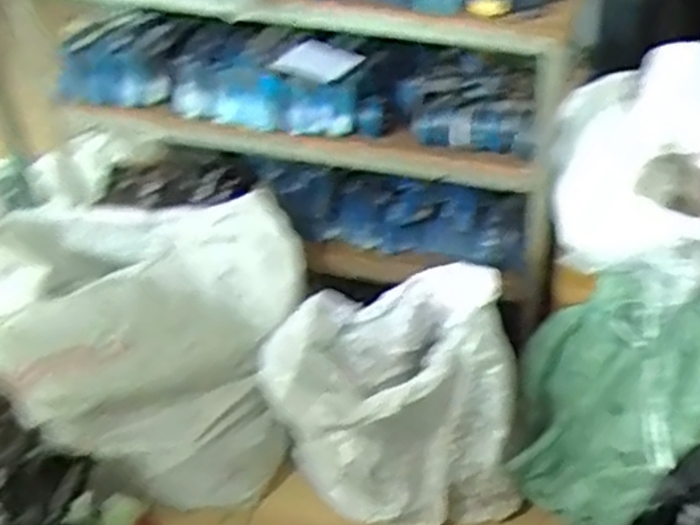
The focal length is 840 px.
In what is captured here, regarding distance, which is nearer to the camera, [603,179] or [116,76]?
[603,179]

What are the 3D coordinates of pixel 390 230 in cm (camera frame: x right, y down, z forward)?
(9.6, -7.4, 194.2)

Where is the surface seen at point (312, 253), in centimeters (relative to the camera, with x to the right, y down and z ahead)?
(-7.4, -1.8, 187.3)

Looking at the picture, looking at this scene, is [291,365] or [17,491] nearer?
[17,491]

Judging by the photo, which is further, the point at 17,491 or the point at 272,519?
the point at 272,519

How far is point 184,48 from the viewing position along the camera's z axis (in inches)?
70.09

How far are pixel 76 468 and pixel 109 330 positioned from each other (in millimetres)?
789

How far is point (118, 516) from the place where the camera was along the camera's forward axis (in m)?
1.015

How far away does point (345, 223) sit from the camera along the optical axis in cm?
190.1

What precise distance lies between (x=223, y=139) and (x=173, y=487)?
728 millimetres

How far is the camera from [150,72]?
1788 mm

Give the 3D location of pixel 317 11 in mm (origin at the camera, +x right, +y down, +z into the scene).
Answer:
(-52, -447, 1546)

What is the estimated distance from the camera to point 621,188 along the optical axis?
155.8 centimetres

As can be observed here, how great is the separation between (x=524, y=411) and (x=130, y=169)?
101.7 centimetres

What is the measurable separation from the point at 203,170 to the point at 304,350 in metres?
0.535

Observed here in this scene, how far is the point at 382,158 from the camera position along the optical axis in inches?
70.70

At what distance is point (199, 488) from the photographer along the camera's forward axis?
1.798 meters

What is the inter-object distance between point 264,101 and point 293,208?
0.240 meters

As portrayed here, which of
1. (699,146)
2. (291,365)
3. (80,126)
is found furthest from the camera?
(80,126)

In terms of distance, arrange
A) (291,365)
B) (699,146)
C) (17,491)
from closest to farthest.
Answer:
(17,491) → (699,146) → (291,365)

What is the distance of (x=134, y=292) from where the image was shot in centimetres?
175.1

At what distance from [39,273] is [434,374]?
791 millimetres

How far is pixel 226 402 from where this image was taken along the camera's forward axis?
179.4cm
